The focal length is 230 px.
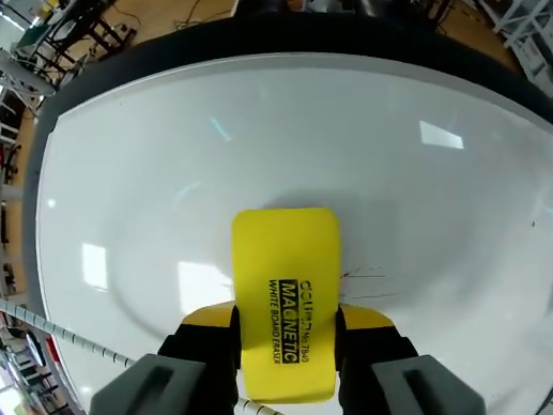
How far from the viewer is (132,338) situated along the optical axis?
134 millimetres

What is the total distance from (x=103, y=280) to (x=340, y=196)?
197 mm

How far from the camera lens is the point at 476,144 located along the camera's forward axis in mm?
111

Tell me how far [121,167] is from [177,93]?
0.072 metres

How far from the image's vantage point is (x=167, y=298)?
132mm

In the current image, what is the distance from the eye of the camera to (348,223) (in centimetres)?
12.1

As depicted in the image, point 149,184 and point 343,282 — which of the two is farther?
point 149,184

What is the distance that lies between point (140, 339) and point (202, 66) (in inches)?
8.67

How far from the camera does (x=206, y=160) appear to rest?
13.6 cm

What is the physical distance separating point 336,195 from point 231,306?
0.080m

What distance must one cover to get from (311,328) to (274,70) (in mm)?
157

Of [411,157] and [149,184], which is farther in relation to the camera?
[149,184]

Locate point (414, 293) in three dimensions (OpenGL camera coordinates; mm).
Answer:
(83, -53, -111)

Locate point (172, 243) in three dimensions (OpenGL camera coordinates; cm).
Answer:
(-6.8, -2.3, -13.5)

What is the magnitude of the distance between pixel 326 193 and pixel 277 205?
29mm

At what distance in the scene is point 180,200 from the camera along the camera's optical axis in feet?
0.447

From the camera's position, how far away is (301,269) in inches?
3.64

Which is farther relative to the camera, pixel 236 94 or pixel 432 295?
pixel 236 94

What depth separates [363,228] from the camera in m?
0.120

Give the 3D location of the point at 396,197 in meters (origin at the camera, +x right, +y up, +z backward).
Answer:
(0.070, 0.006, -0.118)

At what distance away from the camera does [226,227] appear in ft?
0.428
